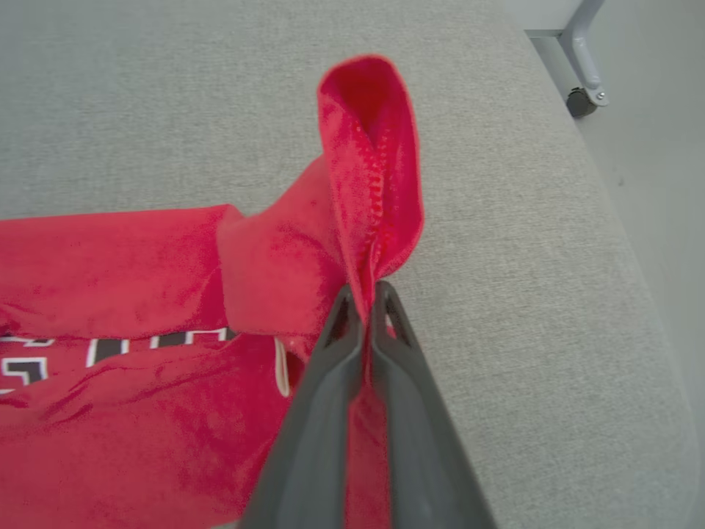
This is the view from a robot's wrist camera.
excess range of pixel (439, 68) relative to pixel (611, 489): 8.6 centimetres.
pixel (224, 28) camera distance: 26.1 centimetres.
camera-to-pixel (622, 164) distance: 79.3 centimetres.
